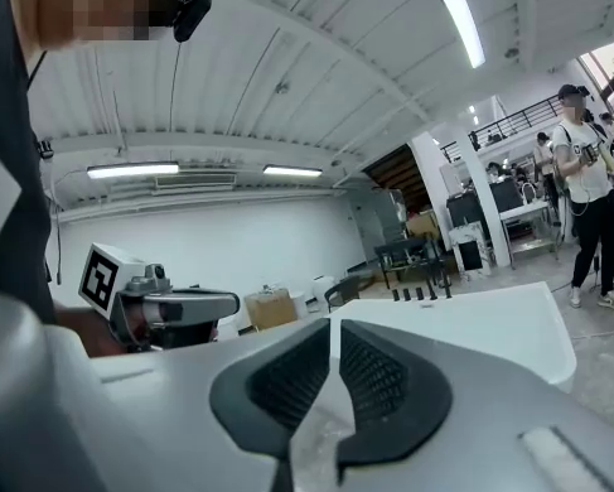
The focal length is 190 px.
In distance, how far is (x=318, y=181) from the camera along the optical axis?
178.53 inches

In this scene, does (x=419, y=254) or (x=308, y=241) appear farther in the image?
(x=308, y=241)

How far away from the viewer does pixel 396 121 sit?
2658mm

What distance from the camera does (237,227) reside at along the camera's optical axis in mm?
3755

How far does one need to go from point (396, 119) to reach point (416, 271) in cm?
292.3

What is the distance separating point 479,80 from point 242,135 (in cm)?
371.7

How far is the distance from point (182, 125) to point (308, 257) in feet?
11.559

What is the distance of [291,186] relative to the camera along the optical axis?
440.9 centimetres

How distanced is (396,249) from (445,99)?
9.015ft

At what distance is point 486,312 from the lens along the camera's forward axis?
690 millimetres

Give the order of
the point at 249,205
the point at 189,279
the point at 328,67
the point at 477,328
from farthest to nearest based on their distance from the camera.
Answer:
the point at 249,205
the point at 189,279
the point at 328,67
the point at 477,328

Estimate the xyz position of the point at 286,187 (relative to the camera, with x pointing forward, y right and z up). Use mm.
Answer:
(4209, -477, 1323)

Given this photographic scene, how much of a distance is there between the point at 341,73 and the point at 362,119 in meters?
1.051

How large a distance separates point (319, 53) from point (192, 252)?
346.5 centimetres

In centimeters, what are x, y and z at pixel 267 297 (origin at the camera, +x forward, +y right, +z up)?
(309.2, -64.1, -83.1)

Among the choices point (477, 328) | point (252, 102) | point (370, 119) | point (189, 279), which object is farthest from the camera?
point (189, 279)

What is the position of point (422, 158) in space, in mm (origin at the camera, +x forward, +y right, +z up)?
(3056, 2250, 1708)

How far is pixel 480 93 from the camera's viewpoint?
62.98 inches

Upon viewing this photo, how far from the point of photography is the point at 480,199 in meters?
2.121

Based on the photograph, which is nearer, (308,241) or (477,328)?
(477,328)

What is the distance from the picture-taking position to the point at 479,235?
1.976 m

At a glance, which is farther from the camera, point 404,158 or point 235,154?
point 404,158

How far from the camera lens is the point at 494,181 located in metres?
2.073
